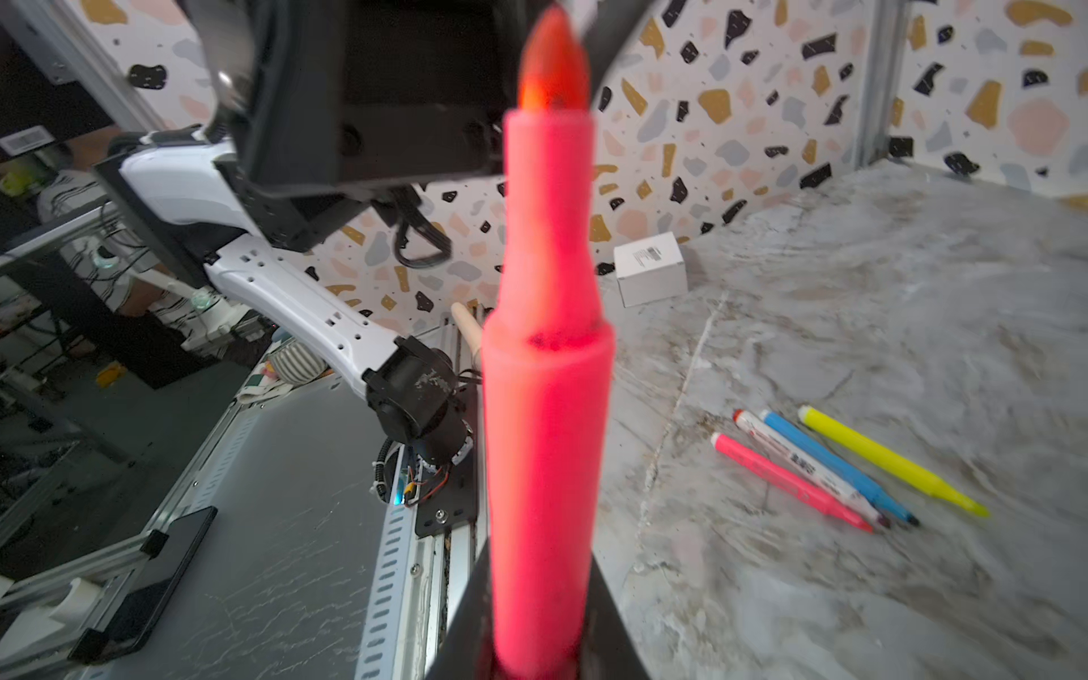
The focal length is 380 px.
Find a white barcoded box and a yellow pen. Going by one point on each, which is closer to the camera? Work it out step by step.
White barcoded box: at (651, 275), depth ≈ 53.2 cm
Yellow pen: at (878, 454), depth ≈ 30.4 cm
Depths: 30.4 < 53.2
Closer to the camera: yellow pen
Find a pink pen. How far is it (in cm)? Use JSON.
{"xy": [742, 454], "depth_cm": 34.1}
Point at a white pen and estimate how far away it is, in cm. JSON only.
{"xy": [810, 468], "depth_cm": 31.0}
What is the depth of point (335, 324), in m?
0.389
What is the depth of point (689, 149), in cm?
63.4
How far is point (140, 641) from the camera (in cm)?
43.1
